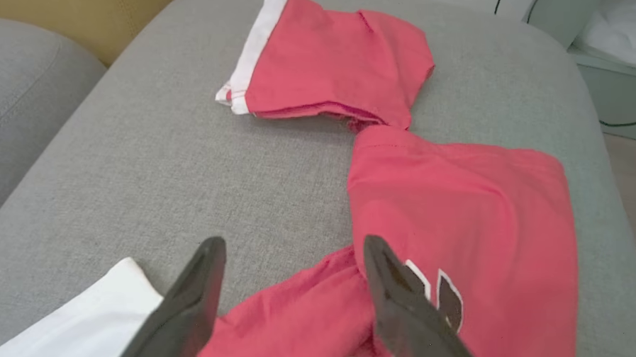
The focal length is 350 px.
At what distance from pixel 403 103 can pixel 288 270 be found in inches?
6.45

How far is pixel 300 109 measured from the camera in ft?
0.884

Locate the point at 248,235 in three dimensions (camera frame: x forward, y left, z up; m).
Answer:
(0.230, 0.047, -0.039)

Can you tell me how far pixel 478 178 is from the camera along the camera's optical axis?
24.3 cm

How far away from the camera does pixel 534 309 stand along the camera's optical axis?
0.204 meters

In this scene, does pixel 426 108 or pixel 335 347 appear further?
pixel 426 108

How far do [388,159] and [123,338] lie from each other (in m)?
0.203

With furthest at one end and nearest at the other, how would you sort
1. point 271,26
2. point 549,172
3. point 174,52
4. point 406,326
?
point 174,52 > point 271,26 > point 549,172 > point 406,326

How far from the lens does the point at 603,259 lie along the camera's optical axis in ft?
0.871

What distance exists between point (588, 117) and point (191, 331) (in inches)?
16.31

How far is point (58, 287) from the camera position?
205mm

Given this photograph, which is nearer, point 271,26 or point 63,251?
point 63,251

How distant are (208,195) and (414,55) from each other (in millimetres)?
219

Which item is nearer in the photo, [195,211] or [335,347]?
[335,347]

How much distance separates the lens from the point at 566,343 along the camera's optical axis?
0.643ft

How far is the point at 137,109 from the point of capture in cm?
30.9

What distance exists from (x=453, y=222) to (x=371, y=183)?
5.6cm

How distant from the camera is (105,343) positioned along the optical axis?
183mm

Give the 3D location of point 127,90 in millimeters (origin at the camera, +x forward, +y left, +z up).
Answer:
(328, 181, 85)

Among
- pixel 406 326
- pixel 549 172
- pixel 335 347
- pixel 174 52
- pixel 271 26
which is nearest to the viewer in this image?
pixel 406 326

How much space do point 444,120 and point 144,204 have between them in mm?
255

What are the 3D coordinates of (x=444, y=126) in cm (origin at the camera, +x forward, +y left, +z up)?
(31.0, -10.7, 4.3)

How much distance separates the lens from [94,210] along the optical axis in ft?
0.794
